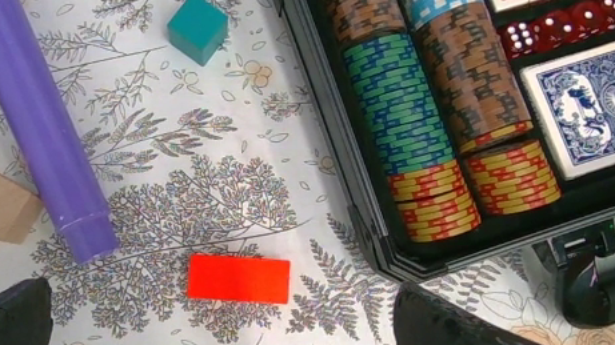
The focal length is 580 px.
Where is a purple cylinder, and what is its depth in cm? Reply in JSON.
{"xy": [28, 87], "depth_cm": 30.6}
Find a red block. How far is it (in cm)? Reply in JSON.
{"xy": [228, 279], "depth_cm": 30.9}
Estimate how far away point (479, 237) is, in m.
0.283
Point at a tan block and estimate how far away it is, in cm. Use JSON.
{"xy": [0, 207], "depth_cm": 29.9}
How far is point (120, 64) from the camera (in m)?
0.339
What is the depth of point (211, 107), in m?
0.336
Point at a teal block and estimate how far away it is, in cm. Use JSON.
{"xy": [196, 25], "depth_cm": 31.6}
